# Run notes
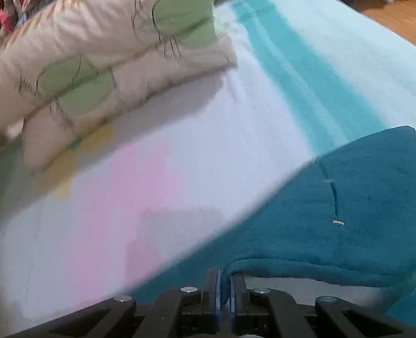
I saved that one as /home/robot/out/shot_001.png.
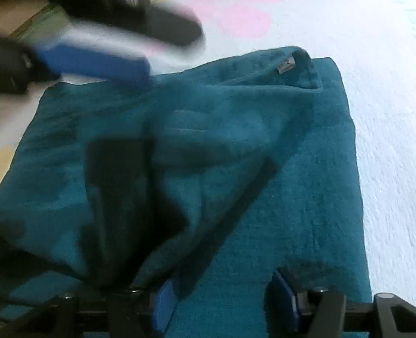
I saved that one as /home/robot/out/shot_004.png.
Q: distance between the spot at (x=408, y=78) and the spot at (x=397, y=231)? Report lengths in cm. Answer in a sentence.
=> A string stretched from the spot at (x=408, y=78) to the spot at (x=397, y=231) would measure 15.0 cm.
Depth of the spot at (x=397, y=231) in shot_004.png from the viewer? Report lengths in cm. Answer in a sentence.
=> The z-distance from the camera to the spot at (x=397, y=231) in shot_004.png is 14.0 cm.
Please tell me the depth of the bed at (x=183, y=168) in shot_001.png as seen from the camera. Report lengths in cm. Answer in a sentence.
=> Looking through the camera, the bed at (x=183, y=168) in shot_001.png is about 44.6 cm away.
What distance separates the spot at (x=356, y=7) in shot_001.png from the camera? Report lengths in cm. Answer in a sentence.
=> The distance between the camera and the spot at (x=356, y=7) in shot_001.png comes out to 120.5 cm.
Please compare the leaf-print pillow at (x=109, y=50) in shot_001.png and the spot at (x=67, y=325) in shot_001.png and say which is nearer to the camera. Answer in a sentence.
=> Between the leaf-print pillow at (x=109, y=50) in shot_001.png and the spot at (x=67, y=325) in shot_001.png, the one more in the foreground is the spot at (x=67, y=325) in shot_001.png.
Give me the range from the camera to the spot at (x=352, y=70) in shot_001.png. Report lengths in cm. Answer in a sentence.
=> By my estimate, the spot at (x=352, y=70) in shot_001.png is 43.3 cm from the camera.
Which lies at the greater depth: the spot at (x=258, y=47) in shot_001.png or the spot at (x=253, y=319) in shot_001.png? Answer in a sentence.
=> Of the spot at (x=258, y=47) in shot_001.png and the spot at (x=253, y=319) in shot_001.png, the one farther from the camera is the spot at (x=258, y=47) in shot_001.png.
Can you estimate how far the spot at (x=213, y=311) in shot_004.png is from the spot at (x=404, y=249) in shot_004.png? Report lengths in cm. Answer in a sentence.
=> Measured in 3D, the distance from the spot at (x=404, y=249) in shot_004.png to the spot at (x=213, y=311) in shot_004.png is 10.6 cm.
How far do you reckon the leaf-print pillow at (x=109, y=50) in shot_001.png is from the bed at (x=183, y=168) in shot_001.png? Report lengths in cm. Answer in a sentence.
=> A straight line from the leaf-print pillow at (x=109, y=50) in shot_001.png to the bed at (x=183, y=168) in shot_001.png would be 28.4 cm long.
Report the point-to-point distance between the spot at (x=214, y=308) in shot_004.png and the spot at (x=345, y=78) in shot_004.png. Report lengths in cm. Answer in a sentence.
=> A string stretched from the spot at (x=214, y=308) in shot_004.png to the spot at (x=345, y=78) in shot_004.png would measure 20.8 cm.
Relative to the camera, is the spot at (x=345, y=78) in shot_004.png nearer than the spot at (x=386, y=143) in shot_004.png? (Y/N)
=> N.
